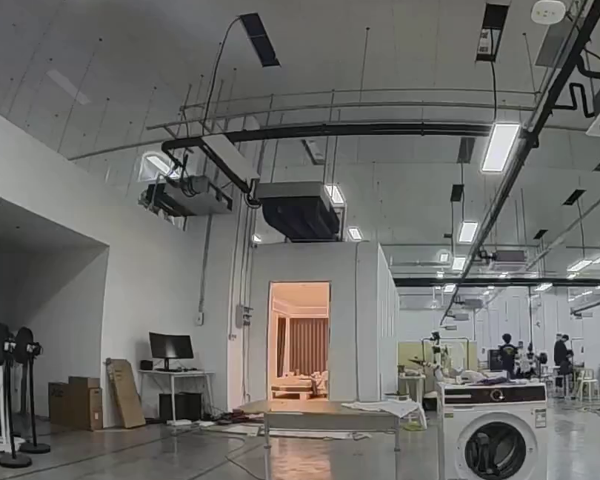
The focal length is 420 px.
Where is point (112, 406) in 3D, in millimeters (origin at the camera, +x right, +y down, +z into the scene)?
(-2635, 2014, 5125)

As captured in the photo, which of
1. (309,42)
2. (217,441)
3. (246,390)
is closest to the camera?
(217,441)

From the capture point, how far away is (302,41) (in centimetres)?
590.3

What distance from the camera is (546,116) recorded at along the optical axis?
157.02 inches

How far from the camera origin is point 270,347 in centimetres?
745.8

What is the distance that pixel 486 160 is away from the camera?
476.4 cm

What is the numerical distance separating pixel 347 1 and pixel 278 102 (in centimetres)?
255.3

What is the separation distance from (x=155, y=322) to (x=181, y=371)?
0.842 meters

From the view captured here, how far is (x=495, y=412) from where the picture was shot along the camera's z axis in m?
1.906

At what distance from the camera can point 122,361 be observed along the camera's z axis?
216.08 inches

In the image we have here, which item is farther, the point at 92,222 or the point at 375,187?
the point at 375,187

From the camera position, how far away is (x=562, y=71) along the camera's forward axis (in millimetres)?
3218

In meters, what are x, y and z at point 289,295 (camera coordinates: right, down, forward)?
(-0.213, 1.003, 7.837)

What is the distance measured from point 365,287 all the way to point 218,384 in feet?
9.934

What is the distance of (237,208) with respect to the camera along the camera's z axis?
756.2 cm

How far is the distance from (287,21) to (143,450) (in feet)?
18.135

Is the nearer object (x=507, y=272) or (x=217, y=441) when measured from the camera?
(x=217, y=441)

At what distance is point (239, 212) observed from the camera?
754.6 cm

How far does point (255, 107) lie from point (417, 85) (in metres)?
2.838

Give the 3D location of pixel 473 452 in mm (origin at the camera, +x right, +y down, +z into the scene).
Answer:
(898, 1178, 1956)

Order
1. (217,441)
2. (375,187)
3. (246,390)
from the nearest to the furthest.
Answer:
1. (217,441)
2. (246,390)
3. (375,187)

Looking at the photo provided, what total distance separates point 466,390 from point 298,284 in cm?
569.5

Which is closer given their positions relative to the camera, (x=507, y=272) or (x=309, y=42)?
(x=309, y=42)
